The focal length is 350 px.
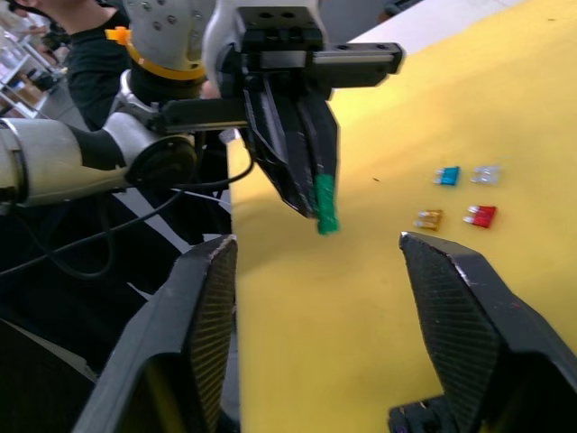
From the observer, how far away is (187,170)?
13.05 inches

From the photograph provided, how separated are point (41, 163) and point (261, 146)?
0.21m

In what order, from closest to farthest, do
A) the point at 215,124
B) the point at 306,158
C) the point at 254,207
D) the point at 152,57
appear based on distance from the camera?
1. the point at 306,158
2. the point at 215,124
3. the point at 152,57
4. the point at 254,207

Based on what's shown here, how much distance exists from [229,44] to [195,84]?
131 mm

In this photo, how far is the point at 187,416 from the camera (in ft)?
0.21

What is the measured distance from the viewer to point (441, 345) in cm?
7.6

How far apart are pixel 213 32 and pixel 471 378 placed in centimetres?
17.9

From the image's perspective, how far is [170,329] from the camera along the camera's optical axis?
6.0cm

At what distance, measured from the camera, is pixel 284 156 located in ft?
0.42

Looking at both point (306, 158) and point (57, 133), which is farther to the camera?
point (57, 133)

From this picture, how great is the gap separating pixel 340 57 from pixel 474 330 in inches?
5.77

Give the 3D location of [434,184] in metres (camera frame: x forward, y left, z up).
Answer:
(0.280, -0.118, 0.023)

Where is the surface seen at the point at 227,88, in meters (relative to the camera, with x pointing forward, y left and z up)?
(0.166, 0.028, 0.058)

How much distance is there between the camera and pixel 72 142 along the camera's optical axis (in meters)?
0.27

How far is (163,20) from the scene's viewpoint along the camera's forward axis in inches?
8.79

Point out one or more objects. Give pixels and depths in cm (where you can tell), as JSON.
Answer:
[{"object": "green fuse", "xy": [325, 206], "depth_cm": 12.7}, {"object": "person", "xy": [89, 53]}]

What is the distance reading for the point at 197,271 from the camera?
0.235 ft
